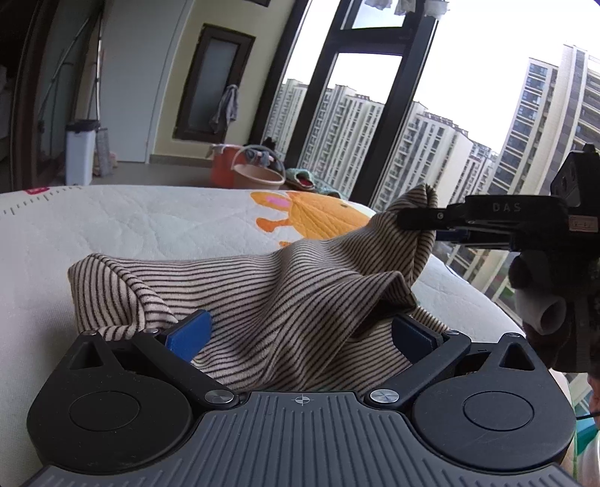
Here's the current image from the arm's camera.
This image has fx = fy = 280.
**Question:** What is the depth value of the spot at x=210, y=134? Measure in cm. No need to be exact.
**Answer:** That's 207 centimeters.

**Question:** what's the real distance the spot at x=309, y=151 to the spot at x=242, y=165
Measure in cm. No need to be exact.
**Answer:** It comes to 43 centimeters.

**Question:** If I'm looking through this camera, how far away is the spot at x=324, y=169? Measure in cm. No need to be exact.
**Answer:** Estimated at 157 centimeters.

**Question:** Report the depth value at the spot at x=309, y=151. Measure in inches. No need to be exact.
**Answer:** 66 inches from the camera.

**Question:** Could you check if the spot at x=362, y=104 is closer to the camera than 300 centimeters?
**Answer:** Yes.

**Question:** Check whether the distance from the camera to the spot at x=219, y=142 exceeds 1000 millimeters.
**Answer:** Yes.

